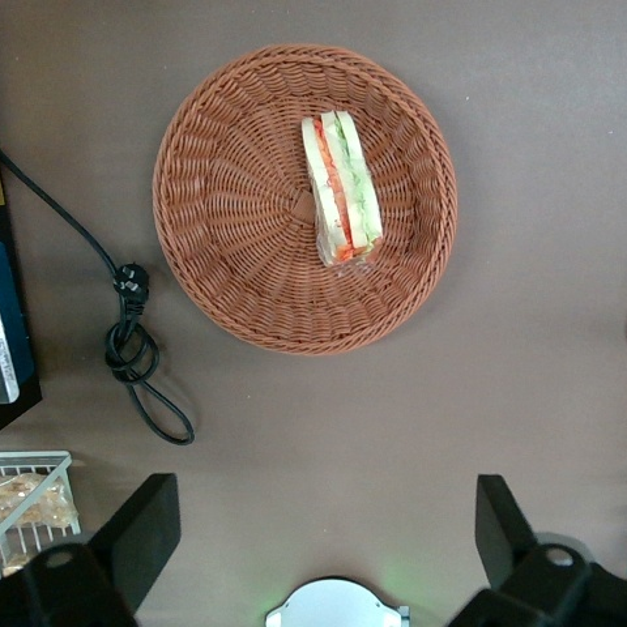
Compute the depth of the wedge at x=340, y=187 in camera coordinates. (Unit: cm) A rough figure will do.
44 centimetres
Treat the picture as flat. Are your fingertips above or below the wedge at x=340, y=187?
below
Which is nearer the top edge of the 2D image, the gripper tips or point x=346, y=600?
the gripper tips
